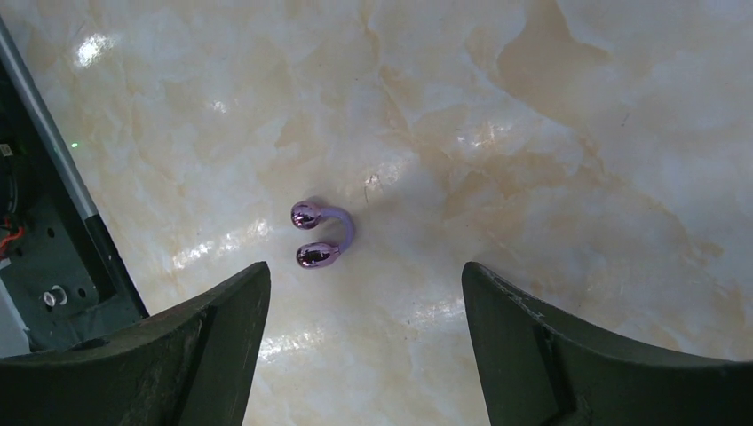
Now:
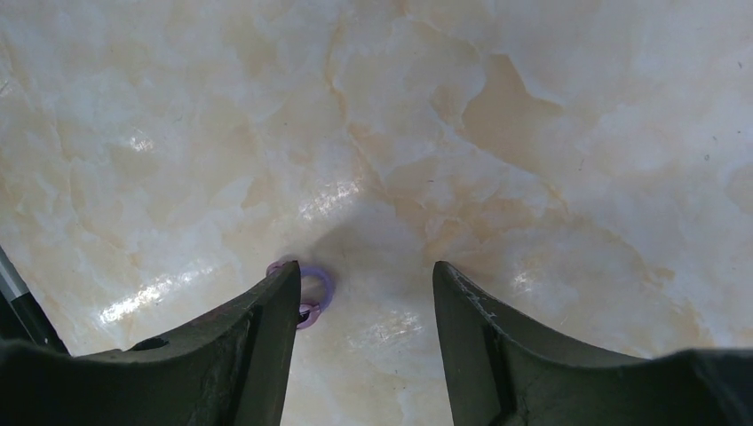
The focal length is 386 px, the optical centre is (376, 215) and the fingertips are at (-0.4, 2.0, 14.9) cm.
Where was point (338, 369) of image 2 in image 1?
[353, 313]
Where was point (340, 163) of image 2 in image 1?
[370, 107]
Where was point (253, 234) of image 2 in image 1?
[284, 174]
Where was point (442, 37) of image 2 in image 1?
out of view
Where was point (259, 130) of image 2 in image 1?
[295, 70]
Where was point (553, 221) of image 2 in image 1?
[586, 180]
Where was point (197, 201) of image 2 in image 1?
[236, 138]
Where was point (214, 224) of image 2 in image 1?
[250, 161]
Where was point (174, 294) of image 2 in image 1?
[213, 225]
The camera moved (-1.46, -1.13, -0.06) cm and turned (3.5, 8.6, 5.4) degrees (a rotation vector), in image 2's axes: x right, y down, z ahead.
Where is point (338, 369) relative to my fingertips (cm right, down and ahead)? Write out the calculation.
Match in image 1: (353, 313)
Lens distortion: small
Corrected for the turn = (353, 313) rotated by (-3.5, -8.6, -5.4) degrees = (304, 345)
Shift in x = 304 - 338 = -34 px
Pixels from centre = 304 - 376 = -72 px
Depth = (focal length × move right - pixels from centre × move ahead) / shift = (386 × (-1.46) - (-72) × (-0.06)) / (-34) = (-563.56 - 4.32) / (-34) = -567.88 / (-34) = 16.7 cm
Right of the camera = (x - centre x) × depth / focal length = (338 - 376) × 16.7 / 386 = -1.6 cm
Down from the camera = (y - centre y) × depth / focal length = (369 - 215) × 16.7 / 386 = 6.7 cm
From the fingertips = (right, down, depth) - fingertips = (-1.6, 6.7, 16.7) - (-0.4, 2.0, 14.9) = (-1.2, 4.7, 1.8) cm
Would closing now pinch that exact spot? no
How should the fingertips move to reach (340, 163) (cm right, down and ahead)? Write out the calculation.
Match in image 1: (370, 107)
Lens distortion: small
Corrected for the turn = (370, 107) rotated by (-3.5, -8.6, -5.4) degrees = (303, 134)
Shift in x = 303 - 340 = -37 px
Pixels from centre = 303 - 376 = -73 px
Depth = (focal length × move right - pixels from centre × move ahead) / shift = (386 × (-1.46) - (-73) × (-0.06)) / (-37) = (-563.56 - 4.38) / (-37) = -567.94 / (-37) = 15.3 cm
Right of the camera = (x - centre x) × depth / focal length = (340 - 376) × 15.3 / 386 = -1.4 cm
Down from the camera = (y - centre y) × depth / focal length = (163 - 215) × 15.3 / 386 = -2.1 cm
From the fingertips = (right, down, depth) - fingertips = (-1.4, -2.1, 15.3) - (-0.4, 2.0, 14.9) = (-1.0, -4.1, 0.4) cm
Would closing now pinch that exact spot? no
